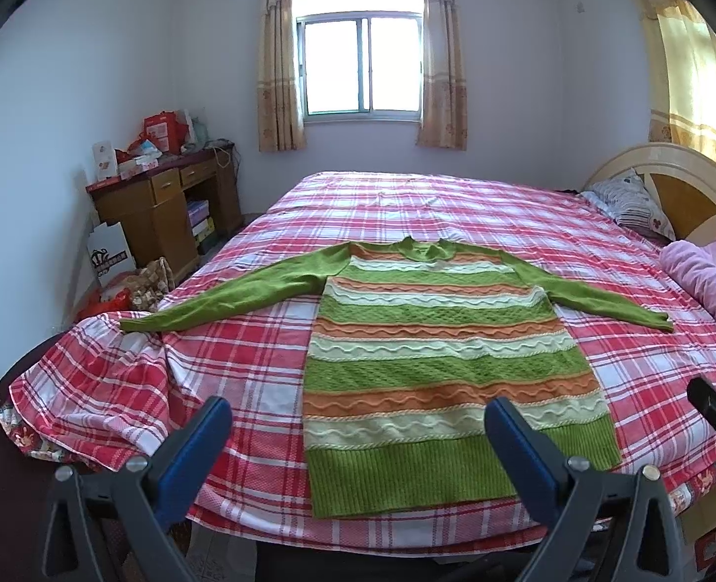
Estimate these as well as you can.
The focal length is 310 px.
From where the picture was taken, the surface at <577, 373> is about 33.1 centimeters away.
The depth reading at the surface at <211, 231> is 209.1 centimeters.
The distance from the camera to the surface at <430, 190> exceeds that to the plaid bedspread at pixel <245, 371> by 80.2 centimeters.
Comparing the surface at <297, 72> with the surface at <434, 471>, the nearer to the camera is the surface at <434, 471>.
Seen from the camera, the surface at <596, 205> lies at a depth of 118.3 centimeters.
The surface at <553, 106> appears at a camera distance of 174.7 centimeters.
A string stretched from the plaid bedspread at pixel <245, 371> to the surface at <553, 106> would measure 273.9 centimeters.
